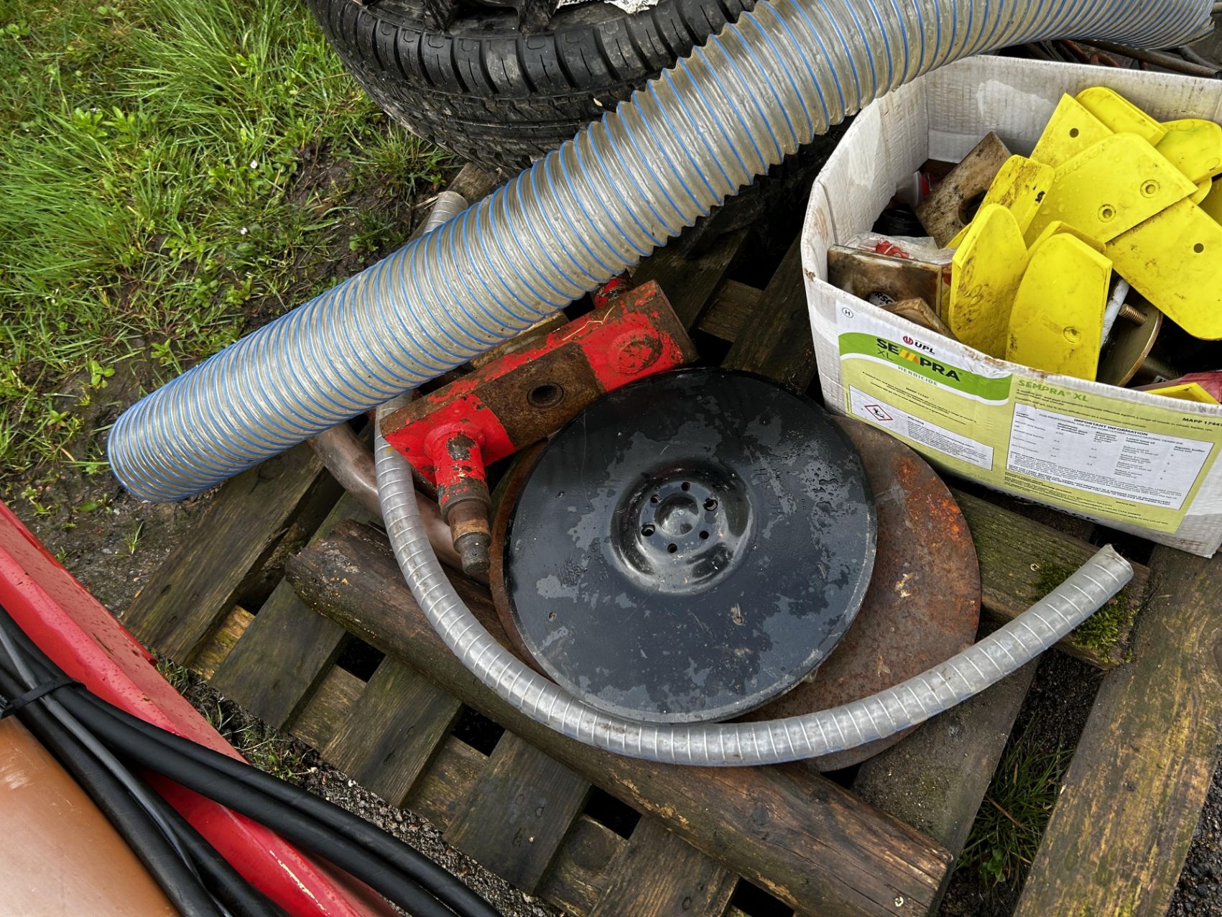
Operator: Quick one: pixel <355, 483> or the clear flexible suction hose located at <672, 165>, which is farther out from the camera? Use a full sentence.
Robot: Between the clear flexible suction hose located at <672, 165> and pixel <355, 483>, the more distant from the lens is pixel <355, 483>.
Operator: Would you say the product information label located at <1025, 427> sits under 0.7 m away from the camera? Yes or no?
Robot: No
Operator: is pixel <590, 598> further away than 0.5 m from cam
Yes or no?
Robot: Yes
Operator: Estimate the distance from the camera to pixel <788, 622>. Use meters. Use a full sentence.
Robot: Judging by eye, pixel <788, 622> is 1.22 m from the camera.
